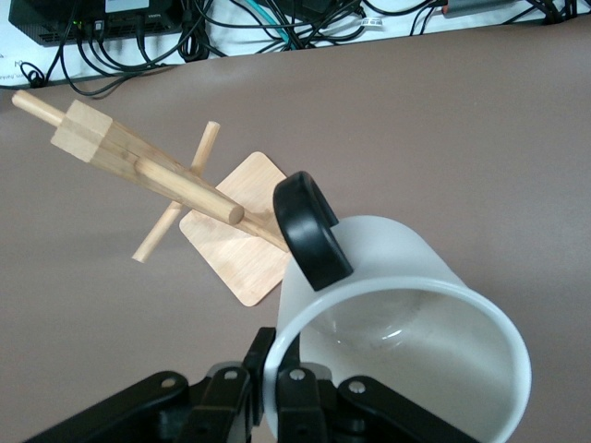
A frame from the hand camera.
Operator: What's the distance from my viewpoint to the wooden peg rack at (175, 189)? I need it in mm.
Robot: 181 millimetres
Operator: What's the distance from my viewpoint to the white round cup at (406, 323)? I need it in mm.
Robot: 198 millimetres
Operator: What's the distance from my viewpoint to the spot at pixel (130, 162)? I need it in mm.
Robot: 194 millimetres
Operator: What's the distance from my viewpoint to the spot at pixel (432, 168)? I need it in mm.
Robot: 479 millimetres
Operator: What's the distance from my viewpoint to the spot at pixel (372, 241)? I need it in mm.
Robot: 140 millimetres
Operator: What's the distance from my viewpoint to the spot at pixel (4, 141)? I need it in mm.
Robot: 570 millimetres
